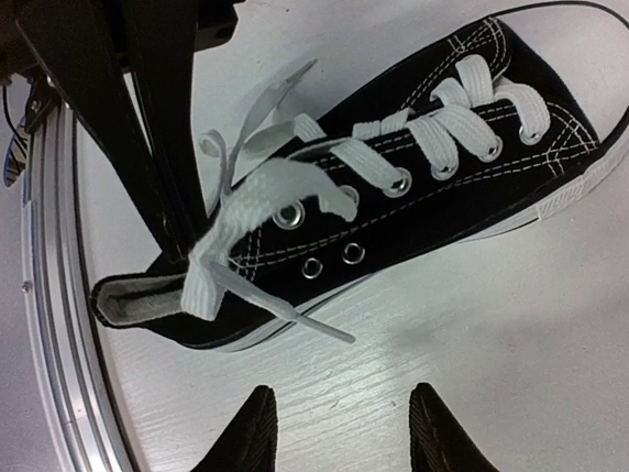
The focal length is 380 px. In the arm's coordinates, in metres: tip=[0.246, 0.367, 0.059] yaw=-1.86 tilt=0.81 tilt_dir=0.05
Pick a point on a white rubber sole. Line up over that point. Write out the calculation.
White rubber sole: pixel (577, 188)
Spot straight below the gripper: (396, 369)
Error right in the picture ≈ 0.075 m
Error up in the picture ≈ 0.062 m
Picture right, in the arm's axes = (cos(yaw), sin(yaw)) = (cos(-1.86), sin(-1.86)) = (-0.285, -0.958)
Picture up, in the arm's axes = (-sin(yaw), cos(yaw)) = (0.958, -0.285)
Move = error right * picture right + error up * picture up = 0.075 * (-0.285, -0.958) + 0.062 * (0.958, -0.285) = (0.038, -0.090) m
Goal = tip + move = (0.246, 0.367) + (0.038, -0.090) = (0.284, 0.277) m
Distance to move = sqrt(0.038^2 + (-0.090)^2) = 0.098 m
Lined up before the move (within 0.02 m)? 0.098 >= 0.02, so no
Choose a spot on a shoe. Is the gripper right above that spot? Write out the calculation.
Shoe: pixel (499, 124)
Spot straight below the gripper: (396, 369)
Error right in the picture ≈ 0.047 m
Error up in the picture ≈ 0.079 m
Picture right, in the arm's axes = (cos(yaw), sin(yaw)) = (cos(-1.86), sin(-1.86)) = (-0.285, -0.958)
Picture up, in the arm's axes = (-sin(yaw), cos(yaw)) = (0.958, -0.285)
Move = error right * picture right + error up * picture up = 0.047 * (-0.285, -0.958) + 0.079 * (0.958, -0.285) = (0.062, -0.068) m
Goal = tip + move = (0.246, 0.367) + (0.062, -0.068) = (0.308, 0.299) m
Distance to move = sqrt(0.062^2 + (-0.068)^2) = 0.092 m
Lined up (within 0.02 m)? 0.092 >= 0.02, so no
